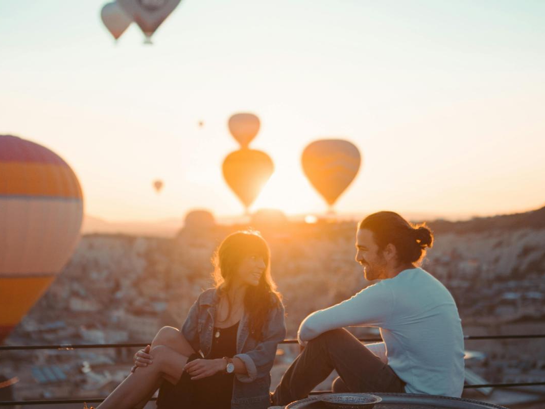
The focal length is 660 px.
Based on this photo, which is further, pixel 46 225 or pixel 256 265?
pixel 46 225

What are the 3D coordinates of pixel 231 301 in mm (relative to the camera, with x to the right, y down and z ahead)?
(-202, 478, 3243)

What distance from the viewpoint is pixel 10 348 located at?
3.44 metres

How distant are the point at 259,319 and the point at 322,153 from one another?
21.3 m

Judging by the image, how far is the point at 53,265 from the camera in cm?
1709

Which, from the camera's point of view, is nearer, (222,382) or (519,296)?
(222,382)

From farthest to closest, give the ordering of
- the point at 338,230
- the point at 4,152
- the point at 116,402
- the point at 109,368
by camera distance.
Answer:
1. the point at 338,230
2. the point at 109,368
3. the point at 4,152
4. the point at 116,402

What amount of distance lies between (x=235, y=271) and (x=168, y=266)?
52771mm

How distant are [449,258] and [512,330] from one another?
11310 mm

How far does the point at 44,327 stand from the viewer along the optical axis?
40.2 metres

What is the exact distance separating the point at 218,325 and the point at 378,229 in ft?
3.18

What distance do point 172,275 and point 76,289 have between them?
7903mm

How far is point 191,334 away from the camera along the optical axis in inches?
126

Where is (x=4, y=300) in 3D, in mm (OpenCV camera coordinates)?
(-6712, 2403, 16354)

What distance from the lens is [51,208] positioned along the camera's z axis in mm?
16409

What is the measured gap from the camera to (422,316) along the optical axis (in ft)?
8.40

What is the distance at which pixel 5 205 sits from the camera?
1611 cm

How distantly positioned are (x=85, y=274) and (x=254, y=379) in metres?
52.1

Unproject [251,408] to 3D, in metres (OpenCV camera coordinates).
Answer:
(-0.10, 0.94, 3.05)

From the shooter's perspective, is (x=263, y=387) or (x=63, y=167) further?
(x=63, y=167)

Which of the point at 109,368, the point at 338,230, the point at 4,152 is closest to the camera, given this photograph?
the point at 4,152

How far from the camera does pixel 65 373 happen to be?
29912 mm

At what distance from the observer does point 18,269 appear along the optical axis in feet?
53.6
